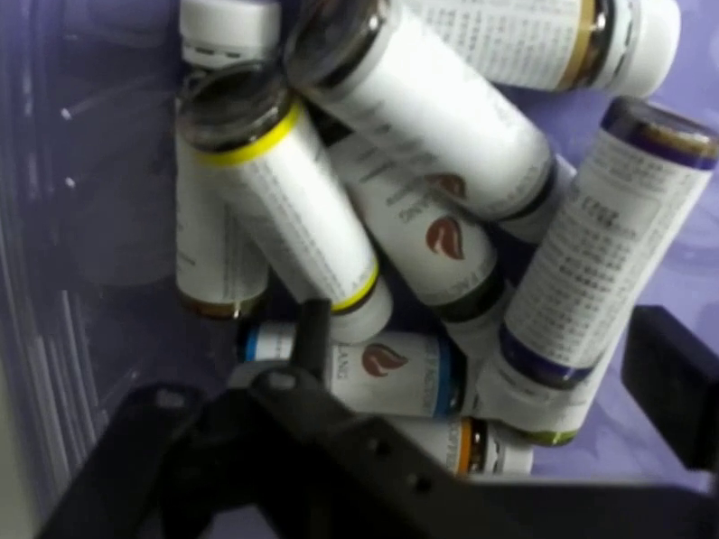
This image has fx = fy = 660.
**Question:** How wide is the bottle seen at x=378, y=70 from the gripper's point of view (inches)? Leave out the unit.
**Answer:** 0.9

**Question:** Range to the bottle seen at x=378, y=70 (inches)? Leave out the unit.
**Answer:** 4.5

